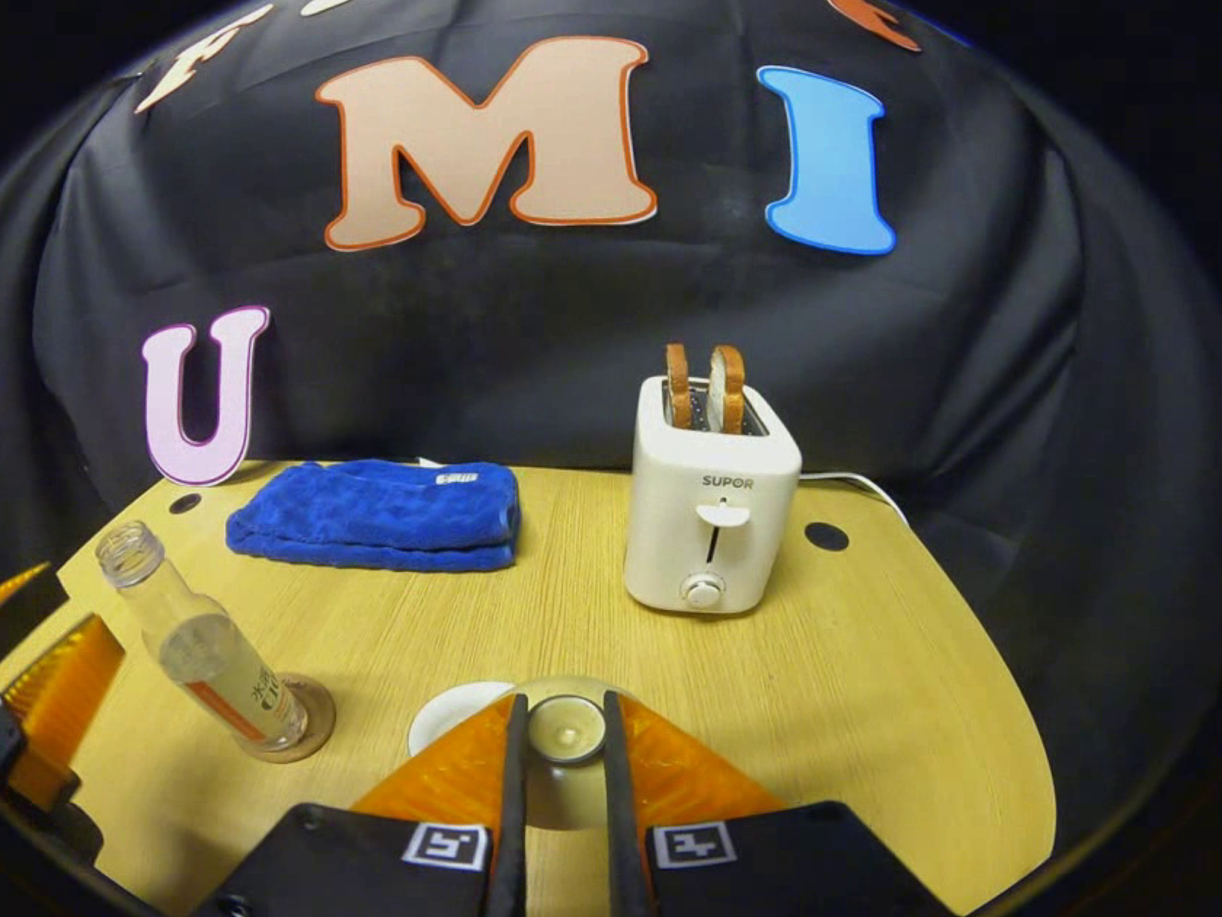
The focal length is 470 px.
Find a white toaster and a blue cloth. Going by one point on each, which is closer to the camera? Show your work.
White toaster: pixel (713, 479), depth ~ 31.2 cm
Blue cloth: pixel (370, 513), depth ~ 49.5 cm
Depths: 31.2 < 49.5
Closer to the camera: white toaster
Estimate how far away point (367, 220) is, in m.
0.429
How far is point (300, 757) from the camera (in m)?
0.238
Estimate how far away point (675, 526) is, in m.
0.339
